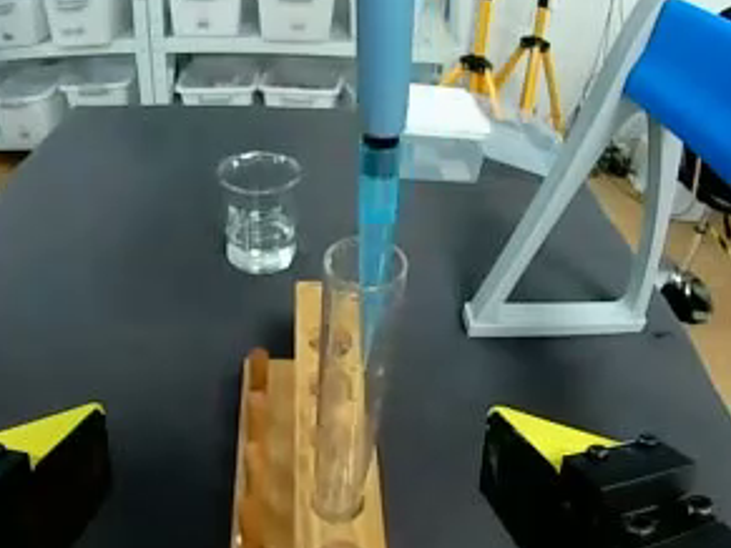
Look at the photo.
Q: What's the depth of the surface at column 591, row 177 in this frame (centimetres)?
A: 233.9
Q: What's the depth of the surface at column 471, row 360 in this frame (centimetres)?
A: 38.3
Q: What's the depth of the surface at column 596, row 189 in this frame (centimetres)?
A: 225.4
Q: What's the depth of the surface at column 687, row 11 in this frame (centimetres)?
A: 22.8
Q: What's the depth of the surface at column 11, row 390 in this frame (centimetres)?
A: 30.3
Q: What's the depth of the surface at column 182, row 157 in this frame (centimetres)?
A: 57.2
